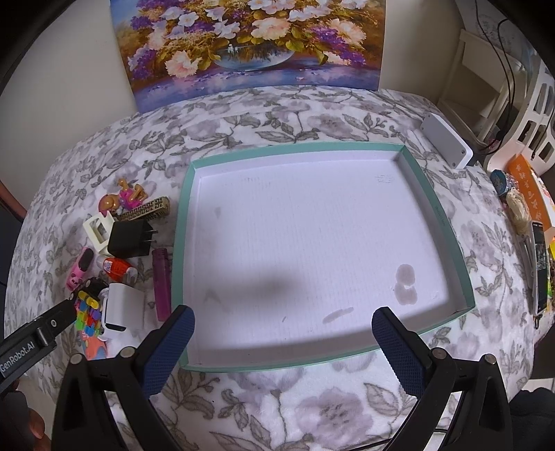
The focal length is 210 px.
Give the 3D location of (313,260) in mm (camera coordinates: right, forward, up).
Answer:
(32, 207, -16)

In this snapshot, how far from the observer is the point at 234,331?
18.1cm

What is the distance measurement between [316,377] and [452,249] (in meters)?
0.199

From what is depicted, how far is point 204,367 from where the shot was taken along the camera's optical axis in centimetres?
14.9

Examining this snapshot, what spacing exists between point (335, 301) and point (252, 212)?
0.422 feet

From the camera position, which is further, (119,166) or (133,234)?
(119,166)

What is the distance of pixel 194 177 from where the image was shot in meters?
0.241

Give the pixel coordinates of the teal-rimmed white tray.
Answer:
(464, 277)

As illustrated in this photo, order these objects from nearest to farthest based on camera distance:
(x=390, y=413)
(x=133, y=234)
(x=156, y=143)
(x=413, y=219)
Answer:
(x=390, y=413) → (x=133, y=234) → (x=413, y=219) → (x=156, y=143)

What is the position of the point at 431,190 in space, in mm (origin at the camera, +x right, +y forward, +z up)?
(186, 211, 67)

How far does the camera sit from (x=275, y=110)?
12.61 inches

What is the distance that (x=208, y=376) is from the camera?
16.4 cm

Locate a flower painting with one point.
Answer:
(250, 45)

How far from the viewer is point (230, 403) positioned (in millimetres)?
152

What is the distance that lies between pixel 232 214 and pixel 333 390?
208 millimetres

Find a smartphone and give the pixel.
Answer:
[539,263]

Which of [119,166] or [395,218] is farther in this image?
[119,166]

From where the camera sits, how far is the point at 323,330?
7.05 inches

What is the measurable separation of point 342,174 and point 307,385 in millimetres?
239

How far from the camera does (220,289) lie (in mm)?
198

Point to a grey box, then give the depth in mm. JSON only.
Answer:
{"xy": [447, 140], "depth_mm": 253}
